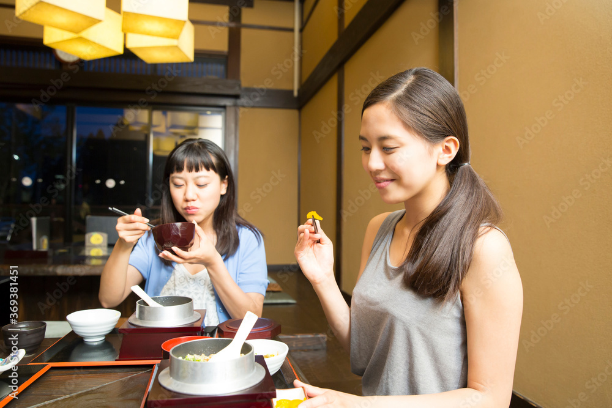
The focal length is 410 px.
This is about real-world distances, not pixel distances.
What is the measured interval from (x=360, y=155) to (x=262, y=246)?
2581mm

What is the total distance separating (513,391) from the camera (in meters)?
2.16

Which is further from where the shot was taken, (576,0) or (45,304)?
(45,304)

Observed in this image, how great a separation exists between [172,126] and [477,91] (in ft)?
17.5

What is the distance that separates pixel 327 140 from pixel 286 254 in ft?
7.89

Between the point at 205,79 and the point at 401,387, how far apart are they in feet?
20.5

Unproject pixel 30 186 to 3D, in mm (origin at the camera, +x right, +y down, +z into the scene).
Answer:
(-4195, -261, 6258)

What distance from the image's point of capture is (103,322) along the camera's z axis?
1182 mm

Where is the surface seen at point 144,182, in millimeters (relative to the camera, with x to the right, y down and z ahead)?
(-2570, -341, 6539)

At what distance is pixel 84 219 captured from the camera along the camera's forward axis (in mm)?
6398

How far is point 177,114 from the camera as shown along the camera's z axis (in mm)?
6699

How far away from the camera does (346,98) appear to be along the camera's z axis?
477cm

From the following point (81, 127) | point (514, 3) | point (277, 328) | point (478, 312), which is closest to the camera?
point (478, 312)

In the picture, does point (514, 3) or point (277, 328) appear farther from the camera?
point (514, 3)

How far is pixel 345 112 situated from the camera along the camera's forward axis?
475 centimetres

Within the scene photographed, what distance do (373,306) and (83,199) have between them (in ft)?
21.2

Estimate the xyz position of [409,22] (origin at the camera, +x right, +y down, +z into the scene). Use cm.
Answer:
(83, -146, 330)

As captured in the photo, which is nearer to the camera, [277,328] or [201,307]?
[277,328]

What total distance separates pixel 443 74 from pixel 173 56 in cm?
183

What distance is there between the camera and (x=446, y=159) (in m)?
1.06

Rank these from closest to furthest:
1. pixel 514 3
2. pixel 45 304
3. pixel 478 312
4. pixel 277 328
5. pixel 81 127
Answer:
1. pixel 478 312
2. pixel 277 328
3. pixel 514 3
4. pixel 45 304
5. pixel 81 127

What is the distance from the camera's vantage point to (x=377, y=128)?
1.03 metres

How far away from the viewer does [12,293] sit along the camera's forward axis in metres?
2.39
